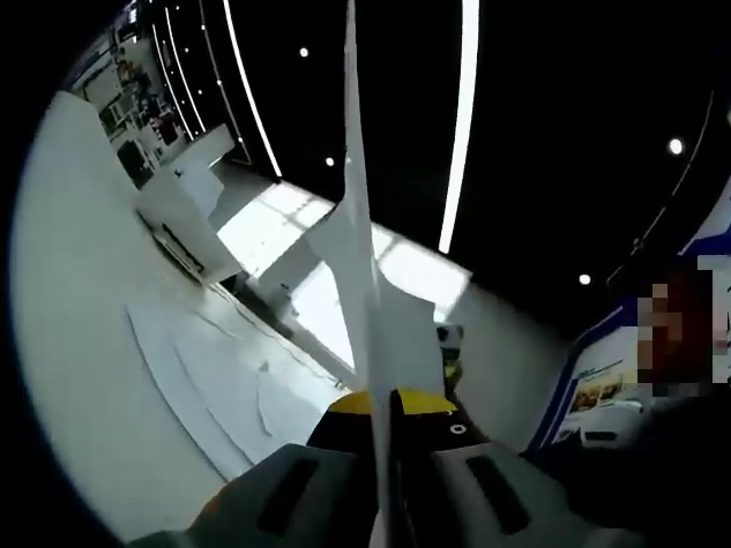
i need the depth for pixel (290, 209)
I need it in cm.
I'd estimate 400.1 centimetres.
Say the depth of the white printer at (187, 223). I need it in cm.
Estimated at 54.6 centimetres.
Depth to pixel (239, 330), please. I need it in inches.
About 24.8 inches from the camera.
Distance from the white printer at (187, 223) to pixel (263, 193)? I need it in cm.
About 442.9 centimetres.
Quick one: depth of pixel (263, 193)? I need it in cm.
Roughly 442.2 centimetres from the viewpoint.
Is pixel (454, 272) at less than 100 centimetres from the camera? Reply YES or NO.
NO.
